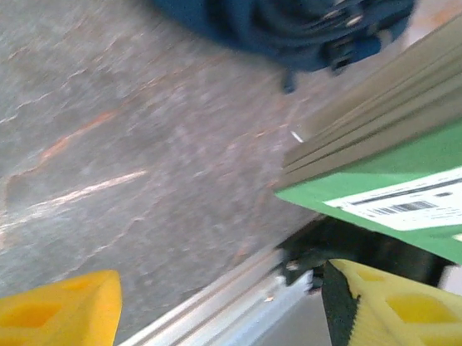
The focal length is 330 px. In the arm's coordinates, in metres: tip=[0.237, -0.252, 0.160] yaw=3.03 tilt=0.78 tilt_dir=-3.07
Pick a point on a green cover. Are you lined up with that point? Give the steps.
Green cover: pixel (403, 176)
Going straight down, the gripper lands at: (47, 159)
Gap right in the image ≈ 0.042 m
Gap up in the image ≈ 0.027 m (measured parallel to the ground, though from here the point appears below the landing spot)
Image right, in the arm's axes = (cos(yaw), sin(yaw)) = (cos(3.03), sin(3.03)) = (-0.994, 0.111)
Image up, in the arm's axes = (-sin(yaw), cos(yaw)) = (-0.111, -0.994)
Move = gap right × image right + gap up × image up = 0.042 × (-0.994, 0.111) + 0.027 × (-0.111, -0.994) = (-0.045, -0.022) m
New position = tip + move = (0.237, -0.252) + (-0.045, -0.022) = (0.192, -0.274) m
Distance to move = √((-0.045)² + (-0.022)²) = 0.050 m
Lined up (within 0.02 m)? 0.050 ≥ 0.02, so no
